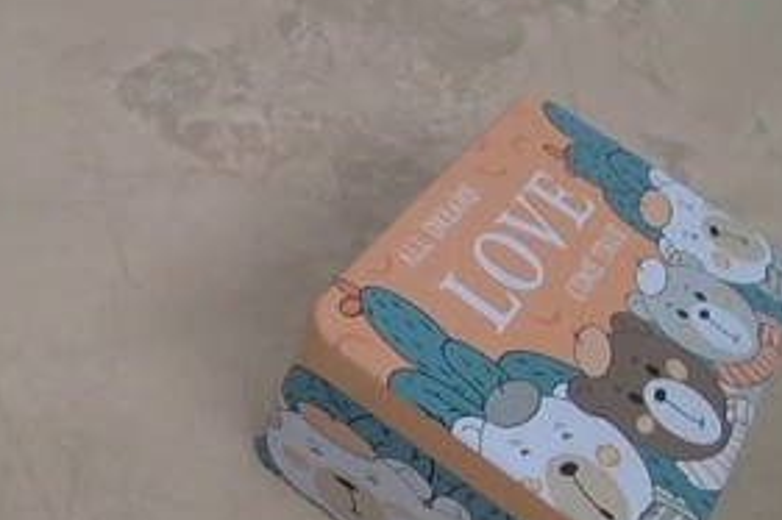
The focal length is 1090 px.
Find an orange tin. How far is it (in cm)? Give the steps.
Position in the image: (527, 382)
Endpoints: (371, 244), (713, 501)
Span in pixels = √((713 − 371)² + (501 − 244)²) = 428 px
Physical span ≈ 12.8 cm
Depth = focal length × physical span ÷ span in pixels = 1090 × 12.8 ÷ 428 = 32.6 cm
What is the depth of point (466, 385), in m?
0.32
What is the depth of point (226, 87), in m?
0.49
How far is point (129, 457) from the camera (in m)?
0.36
